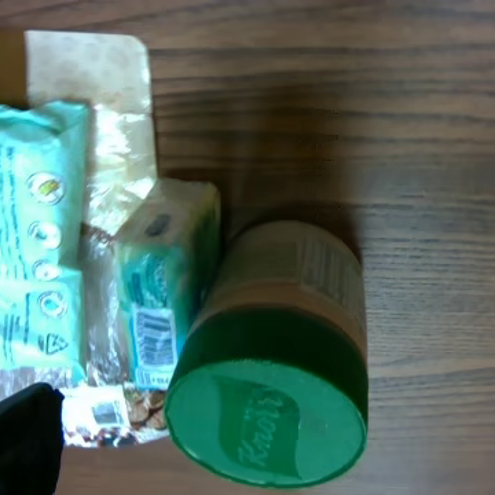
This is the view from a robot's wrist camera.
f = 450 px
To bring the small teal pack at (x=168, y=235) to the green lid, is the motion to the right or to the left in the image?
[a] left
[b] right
[b] right
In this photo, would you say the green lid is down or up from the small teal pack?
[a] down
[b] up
[a] down
